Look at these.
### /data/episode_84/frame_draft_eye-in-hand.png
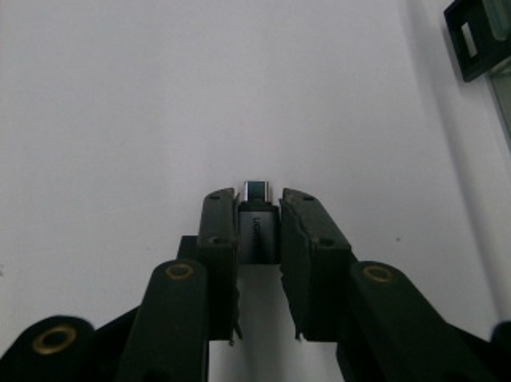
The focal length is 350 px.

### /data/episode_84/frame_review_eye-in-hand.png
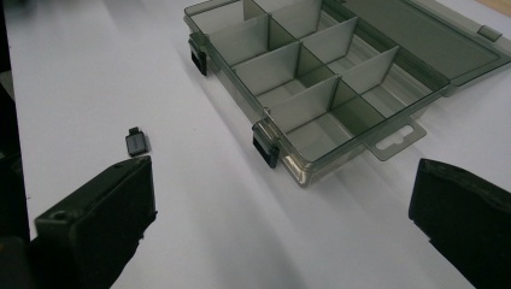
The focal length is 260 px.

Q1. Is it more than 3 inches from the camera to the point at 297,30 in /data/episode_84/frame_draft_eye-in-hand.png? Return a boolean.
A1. True

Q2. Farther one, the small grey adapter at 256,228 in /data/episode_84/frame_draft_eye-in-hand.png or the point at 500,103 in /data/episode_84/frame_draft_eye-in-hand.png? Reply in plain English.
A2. My answer is the point at 500,103 in /data/episode_84/frame_draft_eye-in-hand.png.

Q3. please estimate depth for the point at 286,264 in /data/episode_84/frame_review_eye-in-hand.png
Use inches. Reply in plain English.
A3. It's about 6.4 inches away.

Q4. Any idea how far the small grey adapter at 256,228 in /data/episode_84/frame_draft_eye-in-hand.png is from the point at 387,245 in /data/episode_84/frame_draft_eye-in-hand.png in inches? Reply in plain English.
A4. Approximately 2.0 inches.

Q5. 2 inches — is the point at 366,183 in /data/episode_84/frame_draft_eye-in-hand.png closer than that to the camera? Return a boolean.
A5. False

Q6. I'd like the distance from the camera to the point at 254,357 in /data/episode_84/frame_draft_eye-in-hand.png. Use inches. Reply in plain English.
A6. It's roughly 4.2 inches from the lens.

